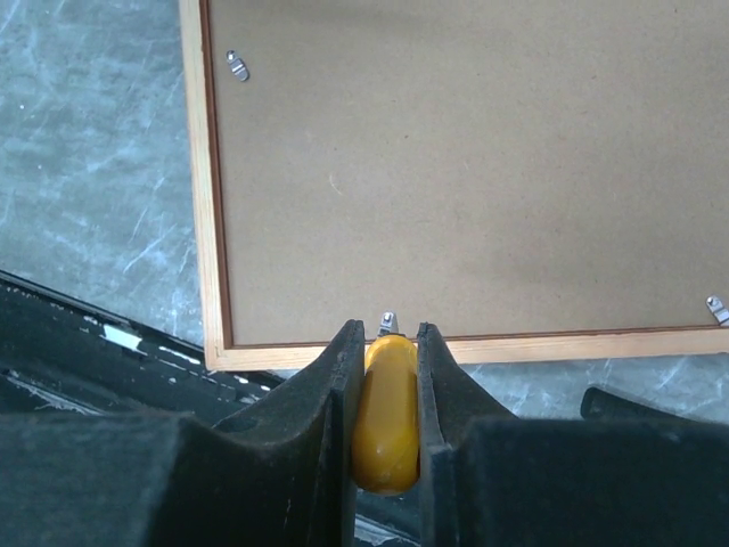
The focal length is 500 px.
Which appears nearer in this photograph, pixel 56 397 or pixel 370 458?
pixel 370 458

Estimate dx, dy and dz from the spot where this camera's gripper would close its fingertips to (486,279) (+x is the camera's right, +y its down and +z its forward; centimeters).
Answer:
(6.7, -1.4, 15.0)

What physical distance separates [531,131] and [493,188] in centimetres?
4.1

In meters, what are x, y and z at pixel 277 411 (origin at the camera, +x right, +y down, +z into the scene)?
(-0.014, 0.023, 0.082)

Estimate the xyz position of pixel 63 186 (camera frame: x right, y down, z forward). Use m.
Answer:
(-0.213, -0.062, 0.370)

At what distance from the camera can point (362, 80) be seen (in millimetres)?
310

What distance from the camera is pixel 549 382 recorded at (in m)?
0.302

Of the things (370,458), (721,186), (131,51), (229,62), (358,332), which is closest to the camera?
(370,458)

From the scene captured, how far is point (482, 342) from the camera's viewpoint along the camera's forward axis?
293mm

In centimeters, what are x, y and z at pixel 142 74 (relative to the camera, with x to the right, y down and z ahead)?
(-15.1, -13.7, 35.3)

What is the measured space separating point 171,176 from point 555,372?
0.287 metres

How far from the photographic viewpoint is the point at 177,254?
0.354 metres

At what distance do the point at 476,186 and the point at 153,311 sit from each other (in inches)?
9.38

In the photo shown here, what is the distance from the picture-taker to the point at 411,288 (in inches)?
12.19

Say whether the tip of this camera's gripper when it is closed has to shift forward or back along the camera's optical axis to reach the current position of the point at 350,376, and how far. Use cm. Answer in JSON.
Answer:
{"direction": "back", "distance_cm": 4.8}

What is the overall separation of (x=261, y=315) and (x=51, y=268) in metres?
0.166

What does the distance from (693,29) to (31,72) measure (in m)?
0.442

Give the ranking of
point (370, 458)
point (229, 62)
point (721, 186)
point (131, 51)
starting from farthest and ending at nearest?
point (131, 51) > point (229, 62) > point (721, 186) > point (370, 458)

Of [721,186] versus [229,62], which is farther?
[229,62]

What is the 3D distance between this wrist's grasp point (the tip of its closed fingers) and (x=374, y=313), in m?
0.167

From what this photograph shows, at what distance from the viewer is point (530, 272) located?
29.3 centimetres

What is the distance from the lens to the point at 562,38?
28.3 centimetres

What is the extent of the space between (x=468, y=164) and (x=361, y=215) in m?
0.074

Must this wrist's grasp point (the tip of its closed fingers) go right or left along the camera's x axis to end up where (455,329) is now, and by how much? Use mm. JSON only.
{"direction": "right", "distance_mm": 48}

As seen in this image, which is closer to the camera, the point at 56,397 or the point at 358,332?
the point at 358,332

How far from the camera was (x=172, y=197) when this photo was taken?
35.2 cm

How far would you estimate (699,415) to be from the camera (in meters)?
0.283
